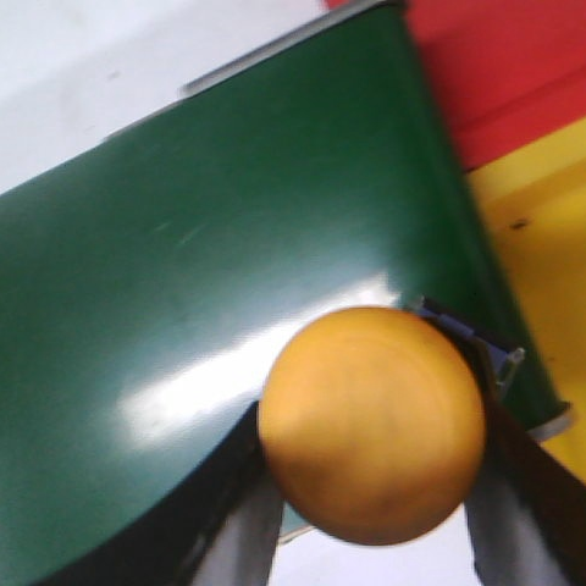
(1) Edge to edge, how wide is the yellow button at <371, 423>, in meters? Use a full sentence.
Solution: The yellow button at <371, 423> is approximately 0.036 m in width.
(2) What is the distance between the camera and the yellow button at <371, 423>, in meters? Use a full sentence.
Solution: The yellow button at <371, 423> has a depth from the camera of 0.096 m.
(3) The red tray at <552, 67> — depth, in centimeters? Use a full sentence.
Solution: From the lens, the red tray at <552, 67> is about 25.7 cm away.
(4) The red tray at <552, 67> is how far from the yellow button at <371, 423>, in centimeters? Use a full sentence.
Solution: The segment joining the yellow button at <371, 423> and the red tray at <552, 67> has a length of 21.2 cm.
